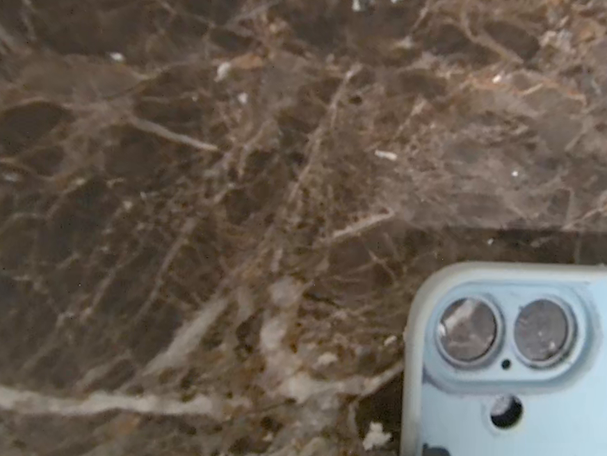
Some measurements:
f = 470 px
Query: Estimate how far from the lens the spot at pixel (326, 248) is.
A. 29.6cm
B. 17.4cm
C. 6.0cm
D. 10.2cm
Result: D
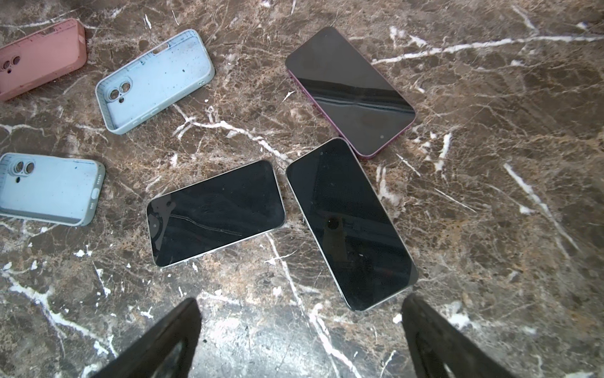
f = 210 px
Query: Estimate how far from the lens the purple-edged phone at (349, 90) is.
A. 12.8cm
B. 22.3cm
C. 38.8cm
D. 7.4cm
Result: B
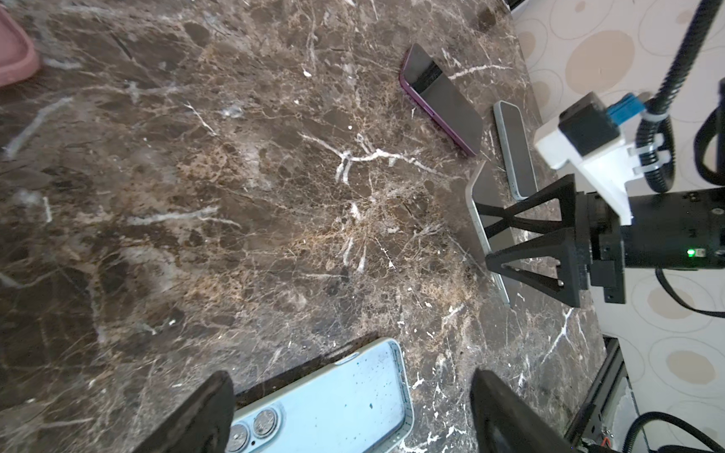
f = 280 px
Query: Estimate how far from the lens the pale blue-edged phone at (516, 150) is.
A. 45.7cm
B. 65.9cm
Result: A
